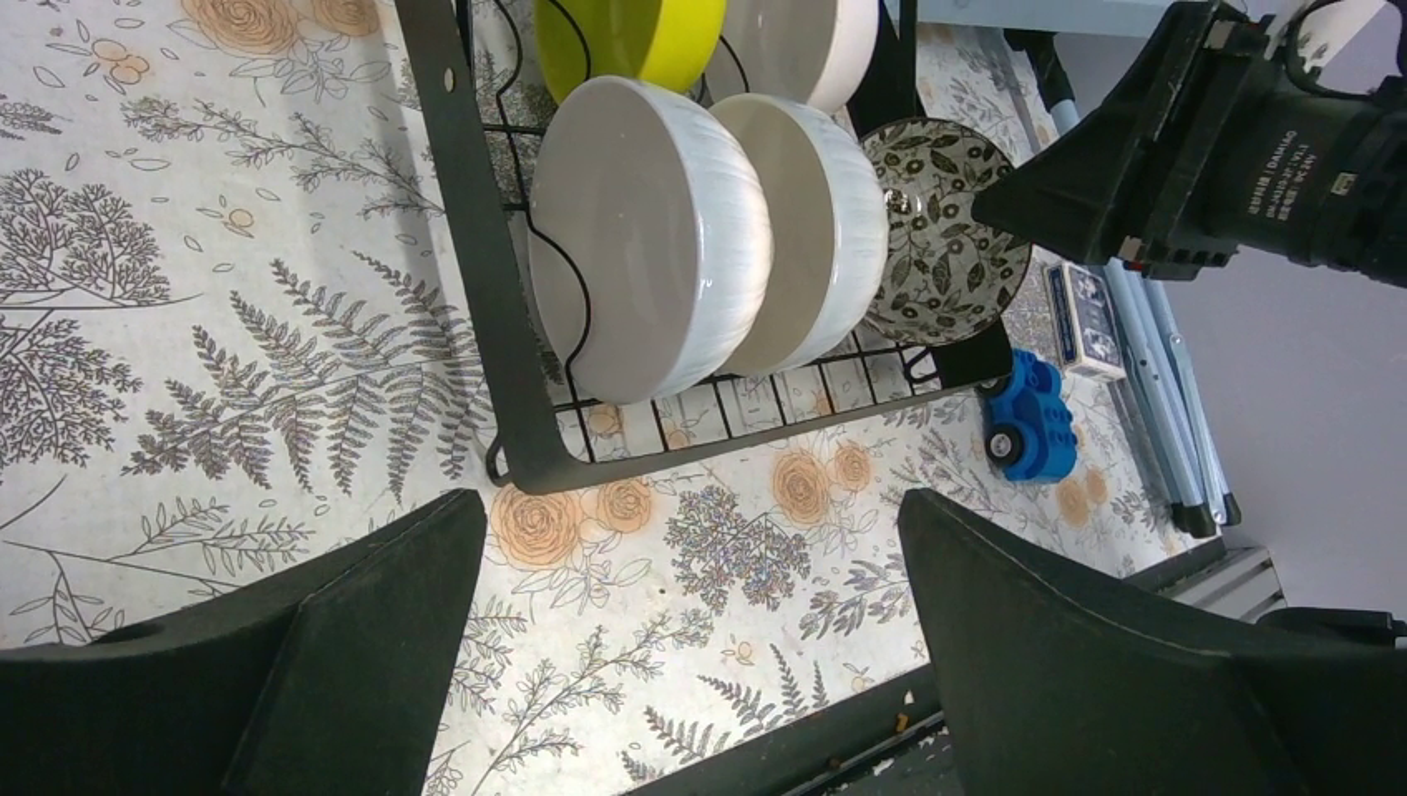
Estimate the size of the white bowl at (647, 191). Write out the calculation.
Real size ≈ 10.7 cm
Edge pixels: (616, 78), (692, 384)
Size in the image = √((692 − 616)² + (384 − 78)²) = 315 px
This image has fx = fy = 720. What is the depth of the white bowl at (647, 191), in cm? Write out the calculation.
Depth = focal length × real size / size in the image = 720 × 10.7 / 315 = 24.5 cm
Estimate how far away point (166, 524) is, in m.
0.227
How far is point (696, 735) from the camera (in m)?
0.308
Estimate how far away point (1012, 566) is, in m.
0.098
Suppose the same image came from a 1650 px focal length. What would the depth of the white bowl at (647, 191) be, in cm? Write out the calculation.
Depth = focal length × real size / size in the image = 1650 × 10.7 / 315 = 56.0 cm
